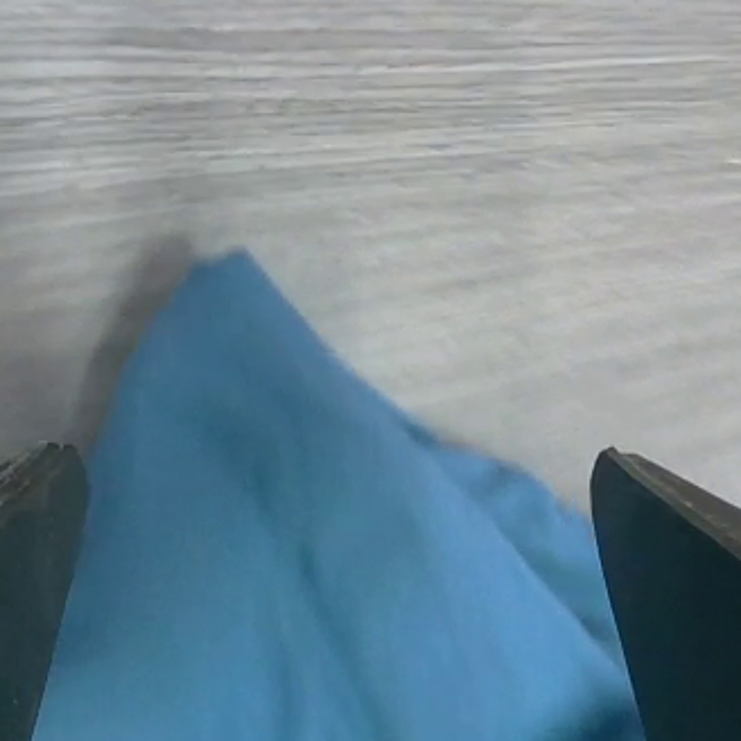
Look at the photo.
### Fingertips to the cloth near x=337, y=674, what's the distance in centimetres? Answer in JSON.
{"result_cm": 7.2}

